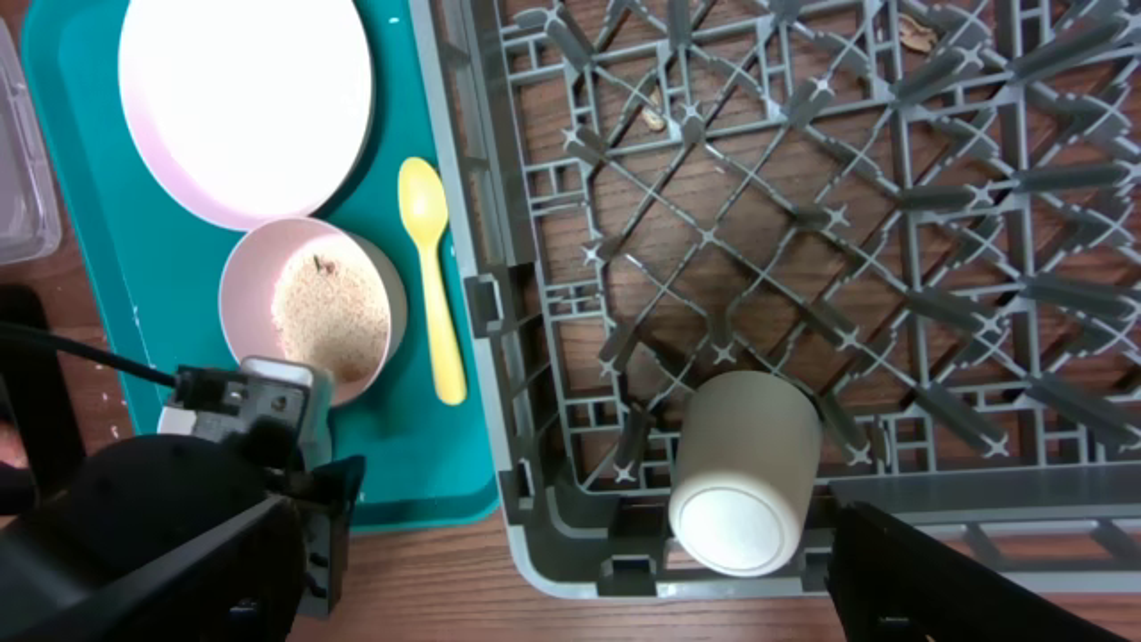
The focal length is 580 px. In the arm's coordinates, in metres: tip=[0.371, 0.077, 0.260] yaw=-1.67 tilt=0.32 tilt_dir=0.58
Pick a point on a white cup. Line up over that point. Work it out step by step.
White cup: at (751, 428)
Where the gripper would land: (654, 300)
Gap right in the picture ≈ 0.051 m
Gap up in the picture ≈ -0.047 m
Picture right, in the arm's axes = (cos(yaw), sin(yaw)) = (cos(-1.67), sin(-1.67)) = (-0.099, -0.995)
Picture up, in the arm's axes = (-sin(yaw), cos(yaw)) = (0.995, -0.099)
Move = gap right × picture right + gap up × picture up = 0.051 × (-0.099, -0.995) + (-0.047) × (0.995, -0.099) = (-0.052, -0.046) m
Goal = tip + move = (0.371, 0.077) + (-0.052, -0.046) = (0.319, 0.031) m
Distance to move = √((-0.052)² + (-0.046)²) = 0.069 m
Lined up before moving (within 0.02 m)? 0.069 ≥ 0.02, so no
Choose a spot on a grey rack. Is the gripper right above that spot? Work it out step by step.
Grey rack: at (960, 220)
Where the gripper would land: (654, 300)
Gap right in the picture ≈ 0.156 m
Gap up in the picture ≈ 0.049 m
Picture right, in the arm's axes = (cos(yaw), sin(yaw)) = (cos(-1.67), sin(-1.67)) = (-0.099, -0.995)
Picture up, in the arm's axes = (-sin(yaw), cos(yaw)) = (0.995, -0.099)
Move = gap right × picture right + gap up × picture up = 0.156 × (-0.099, -0.995) + 0.049 × (0.995, -0.099) = (0.033, -0.160) m
Goal = tip + move = (0.371, 0.077) + (0.033, -0.160) = (0.404, -0.083) m
Distance to move = √(0.033² + (-0.160)²) = 0.163 m
Lined up (within 0.02 m)? 0.163 ≥ 0.02, so no
